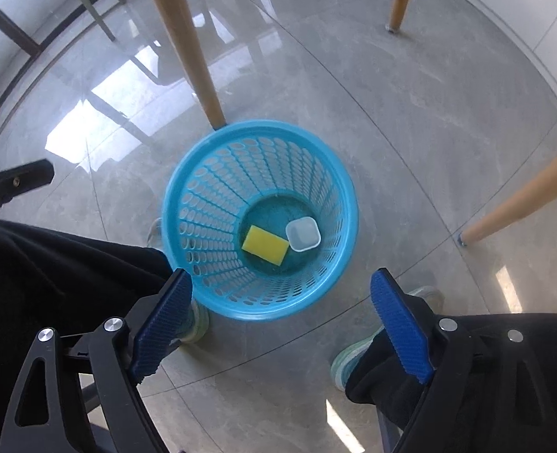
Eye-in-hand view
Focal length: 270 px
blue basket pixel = (197, 206)
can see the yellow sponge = Yes
